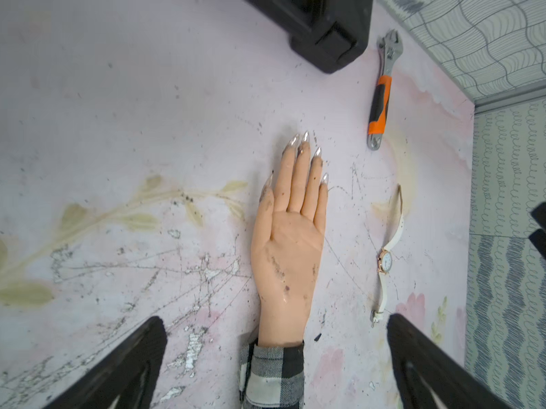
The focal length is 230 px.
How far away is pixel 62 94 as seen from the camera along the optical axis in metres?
0.165

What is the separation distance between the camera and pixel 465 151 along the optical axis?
1.844 feet

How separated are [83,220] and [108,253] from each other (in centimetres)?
2.9

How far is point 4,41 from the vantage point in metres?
0.150

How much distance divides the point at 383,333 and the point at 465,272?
342 millimetres

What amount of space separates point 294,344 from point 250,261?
0.086 meters

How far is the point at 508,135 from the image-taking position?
1.960 feet

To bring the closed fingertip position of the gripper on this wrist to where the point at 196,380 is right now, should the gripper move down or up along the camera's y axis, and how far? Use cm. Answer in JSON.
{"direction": "down", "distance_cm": 10.3}

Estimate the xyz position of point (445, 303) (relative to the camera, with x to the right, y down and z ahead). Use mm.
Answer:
(371, 199, 492)

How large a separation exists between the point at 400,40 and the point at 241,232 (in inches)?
16.04

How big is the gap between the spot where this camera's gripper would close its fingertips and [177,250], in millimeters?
140

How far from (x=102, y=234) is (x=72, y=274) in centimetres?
3.1

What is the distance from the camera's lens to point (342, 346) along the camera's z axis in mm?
319

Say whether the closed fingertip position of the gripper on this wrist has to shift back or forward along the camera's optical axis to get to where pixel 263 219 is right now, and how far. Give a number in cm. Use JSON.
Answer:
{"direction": "forward", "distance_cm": 12.3}

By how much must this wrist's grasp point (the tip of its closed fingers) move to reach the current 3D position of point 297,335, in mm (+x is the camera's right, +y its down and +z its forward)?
(23, 71, 130)

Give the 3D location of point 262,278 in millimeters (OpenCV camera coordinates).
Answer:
(-10, 64, 215)

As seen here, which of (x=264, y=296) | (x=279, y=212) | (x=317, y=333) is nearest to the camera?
(x=264, y=296)

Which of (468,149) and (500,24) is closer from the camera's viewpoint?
(500,24)

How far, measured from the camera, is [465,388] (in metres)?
0.060

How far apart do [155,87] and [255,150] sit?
4.12 inches

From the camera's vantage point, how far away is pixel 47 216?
16.2 cm

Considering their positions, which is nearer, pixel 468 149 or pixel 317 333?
pixel 317 333

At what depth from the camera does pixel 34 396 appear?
158mm

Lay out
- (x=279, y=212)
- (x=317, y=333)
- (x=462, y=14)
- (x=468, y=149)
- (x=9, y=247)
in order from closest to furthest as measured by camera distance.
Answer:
1. (x=9, y=247)
2. (x=279, y=212)
3. (x=317, y=333)
4. (x=462, y=14)
5. (x=468, y=149)

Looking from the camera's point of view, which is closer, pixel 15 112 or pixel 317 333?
pixel 15 112

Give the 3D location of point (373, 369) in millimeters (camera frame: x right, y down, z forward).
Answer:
(155, 238, 356)

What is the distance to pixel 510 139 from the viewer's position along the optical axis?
59.2cm
